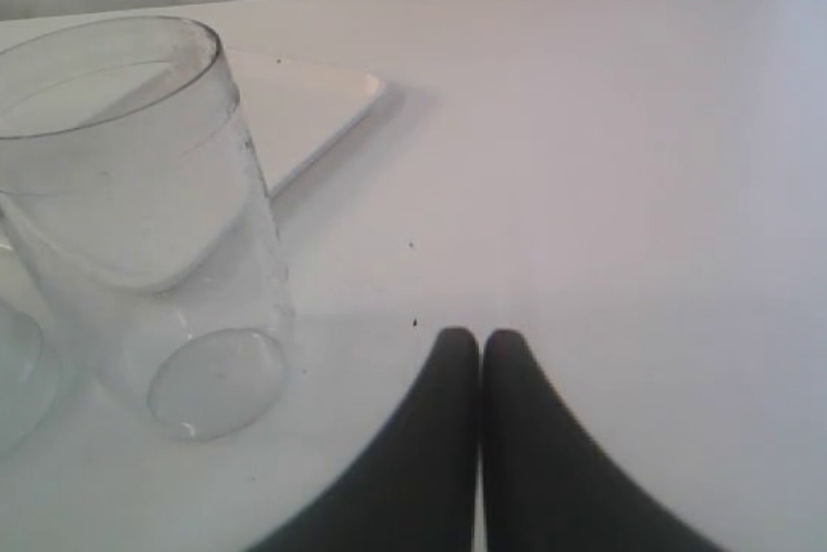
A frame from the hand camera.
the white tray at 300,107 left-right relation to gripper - Left
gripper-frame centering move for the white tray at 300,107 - Left: 11.6 centimeters / down: 4.5 centimeters
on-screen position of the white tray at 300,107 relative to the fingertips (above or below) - Above
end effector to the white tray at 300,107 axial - 41.9 centimeters
